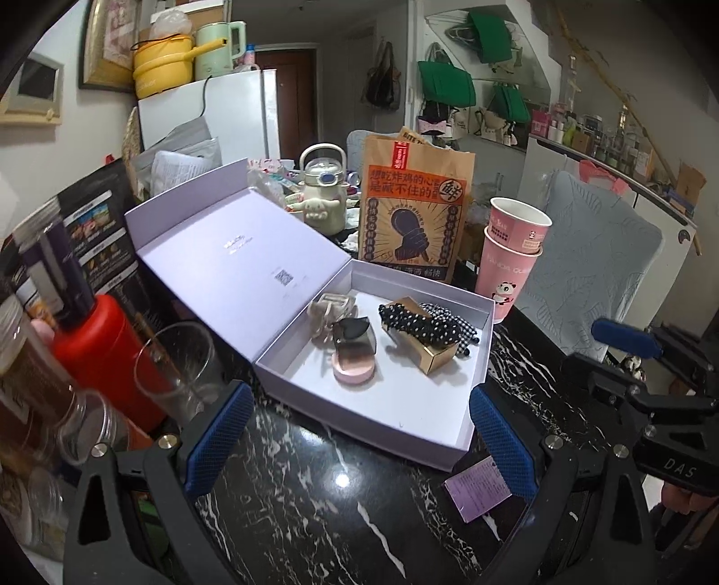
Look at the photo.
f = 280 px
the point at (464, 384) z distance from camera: 0.308 m
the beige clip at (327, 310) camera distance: 0.289 m
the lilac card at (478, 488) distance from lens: 0.201 m
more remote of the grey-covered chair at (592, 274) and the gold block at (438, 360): The grey-covered chair
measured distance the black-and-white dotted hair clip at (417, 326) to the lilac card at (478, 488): 0.187 m
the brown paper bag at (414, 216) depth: 0.370 m
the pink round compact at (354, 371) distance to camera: 0.300 m
